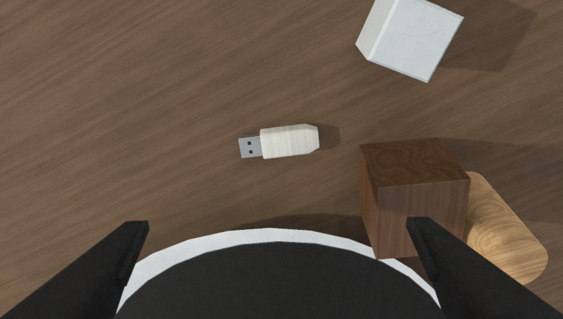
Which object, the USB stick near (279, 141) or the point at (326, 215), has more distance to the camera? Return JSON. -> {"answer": "point at (326, 215)"}
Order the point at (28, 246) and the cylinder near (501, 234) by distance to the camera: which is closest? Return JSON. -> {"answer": "cylinder near (501, 234)"}
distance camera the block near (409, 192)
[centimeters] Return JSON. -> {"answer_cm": 20.2}
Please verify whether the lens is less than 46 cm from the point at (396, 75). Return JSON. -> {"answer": true}
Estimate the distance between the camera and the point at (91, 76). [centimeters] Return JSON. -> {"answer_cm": 21.7}
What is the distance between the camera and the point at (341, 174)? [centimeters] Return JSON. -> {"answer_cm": 24.9}
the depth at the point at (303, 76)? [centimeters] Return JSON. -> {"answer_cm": 22.0}
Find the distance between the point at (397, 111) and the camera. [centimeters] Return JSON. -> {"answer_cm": 23.1}
